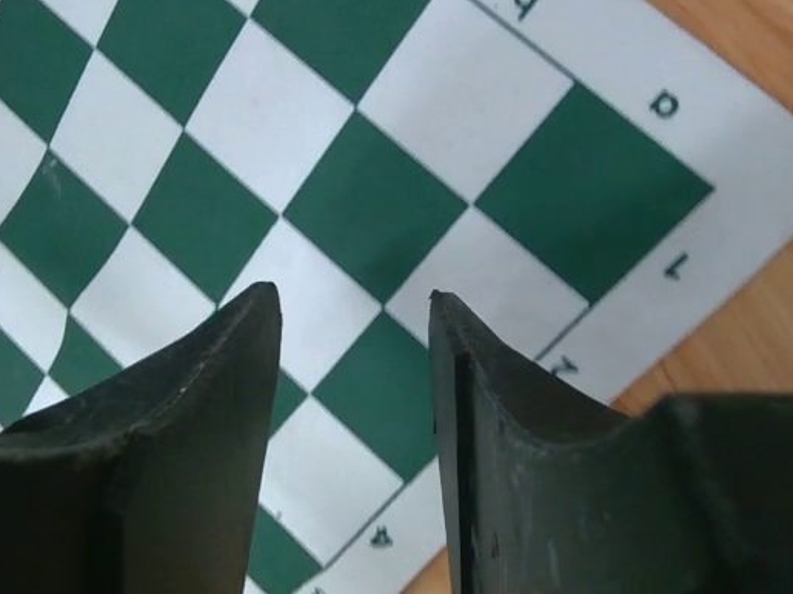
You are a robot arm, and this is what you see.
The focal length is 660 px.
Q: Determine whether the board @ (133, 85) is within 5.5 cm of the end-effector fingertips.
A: no
